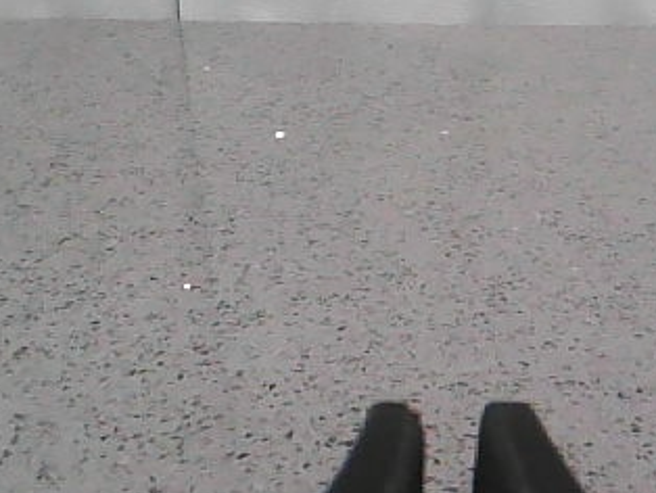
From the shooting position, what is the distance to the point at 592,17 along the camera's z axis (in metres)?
0.617

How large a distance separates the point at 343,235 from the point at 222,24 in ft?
0.970

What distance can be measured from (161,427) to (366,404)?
2.04 inches

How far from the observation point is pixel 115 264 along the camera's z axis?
13.90 inches

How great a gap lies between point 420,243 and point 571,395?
9.8 cm

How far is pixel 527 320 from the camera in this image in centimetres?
30.7

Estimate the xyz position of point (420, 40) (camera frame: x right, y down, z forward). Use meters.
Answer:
(0.053, -0.117, 0.580)

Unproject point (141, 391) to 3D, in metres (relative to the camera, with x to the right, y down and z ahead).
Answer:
(-0.049, 0.038, 0.286)

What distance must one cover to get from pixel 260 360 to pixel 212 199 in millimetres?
114

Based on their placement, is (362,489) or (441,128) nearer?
(362,489)

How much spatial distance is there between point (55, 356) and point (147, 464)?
6.0 cm

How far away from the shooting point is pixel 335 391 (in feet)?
0.922

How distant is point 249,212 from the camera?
385mm

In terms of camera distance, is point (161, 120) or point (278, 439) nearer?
point (278, 439)

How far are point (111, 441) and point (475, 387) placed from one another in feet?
0.306

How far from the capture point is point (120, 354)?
0.997ft

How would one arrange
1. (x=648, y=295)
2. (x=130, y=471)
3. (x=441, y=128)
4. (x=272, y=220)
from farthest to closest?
(x=441, y=128) > (x=272, y=220) > (x=648, y=295) > (x=130, y=471)

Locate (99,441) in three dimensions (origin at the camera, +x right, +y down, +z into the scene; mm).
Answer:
(-56, 48, 268)

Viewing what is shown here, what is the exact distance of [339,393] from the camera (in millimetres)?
280

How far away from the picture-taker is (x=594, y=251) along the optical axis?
1.129 feet

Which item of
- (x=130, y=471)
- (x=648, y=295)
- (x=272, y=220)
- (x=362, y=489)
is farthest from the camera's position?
(x=272, y=220)

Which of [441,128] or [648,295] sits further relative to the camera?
[441,128]

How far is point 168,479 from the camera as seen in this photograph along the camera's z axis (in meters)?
0.254
